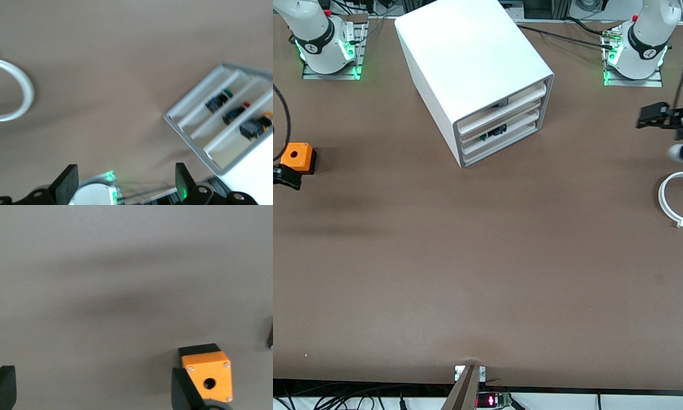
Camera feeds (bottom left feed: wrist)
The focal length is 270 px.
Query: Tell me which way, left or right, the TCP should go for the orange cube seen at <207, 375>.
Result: Right
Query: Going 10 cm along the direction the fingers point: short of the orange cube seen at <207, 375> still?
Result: Yes
